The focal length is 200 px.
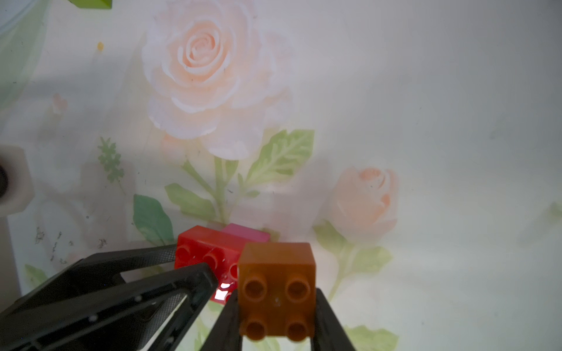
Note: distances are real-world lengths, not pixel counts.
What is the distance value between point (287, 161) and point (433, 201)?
0.321 ft

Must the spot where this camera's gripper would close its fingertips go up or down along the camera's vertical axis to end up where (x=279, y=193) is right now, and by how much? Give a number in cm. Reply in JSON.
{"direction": "up", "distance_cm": 4.4}

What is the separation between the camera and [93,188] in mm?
171

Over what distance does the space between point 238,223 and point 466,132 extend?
159 millimetres

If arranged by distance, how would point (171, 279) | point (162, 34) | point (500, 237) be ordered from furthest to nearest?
point (162, 34) → point (500, 237) → point (171, 279)

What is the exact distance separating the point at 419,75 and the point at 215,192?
15.5 centimetres

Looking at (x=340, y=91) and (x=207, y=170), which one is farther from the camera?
(x=207, y=170)

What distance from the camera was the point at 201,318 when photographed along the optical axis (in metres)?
0.163

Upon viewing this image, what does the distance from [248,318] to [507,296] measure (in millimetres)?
163

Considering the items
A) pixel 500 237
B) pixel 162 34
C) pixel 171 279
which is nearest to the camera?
pixel 171 279

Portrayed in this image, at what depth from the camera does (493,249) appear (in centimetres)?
12.2

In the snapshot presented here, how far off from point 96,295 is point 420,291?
0.183 meters

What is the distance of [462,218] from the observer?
0.406 ft

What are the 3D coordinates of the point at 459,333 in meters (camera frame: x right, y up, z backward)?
(0.121, -0.092, -0.129)

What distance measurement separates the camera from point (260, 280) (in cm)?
7.6

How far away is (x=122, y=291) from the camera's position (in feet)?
0.289

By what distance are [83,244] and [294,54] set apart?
9.21 inches

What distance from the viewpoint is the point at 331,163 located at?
0.443ft

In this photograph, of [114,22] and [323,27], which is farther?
[114,22]

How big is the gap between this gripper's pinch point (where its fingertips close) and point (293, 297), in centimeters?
2.2

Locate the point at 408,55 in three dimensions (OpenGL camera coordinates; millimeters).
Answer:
(82, 74, -122)

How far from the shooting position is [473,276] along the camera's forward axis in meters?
0.125

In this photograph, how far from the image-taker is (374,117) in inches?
5.04

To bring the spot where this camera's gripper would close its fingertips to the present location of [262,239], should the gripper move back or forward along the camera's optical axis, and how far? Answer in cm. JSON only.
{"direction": "forward", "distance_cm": 4.2}

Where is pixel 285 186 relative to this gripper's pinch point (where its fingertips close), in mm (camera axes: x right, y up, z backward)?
(6, 48, -46)

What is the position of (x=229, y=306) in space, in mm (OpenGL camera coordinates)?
(-19, -47, -80)

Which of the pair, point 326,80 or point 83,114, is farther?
point 83,114
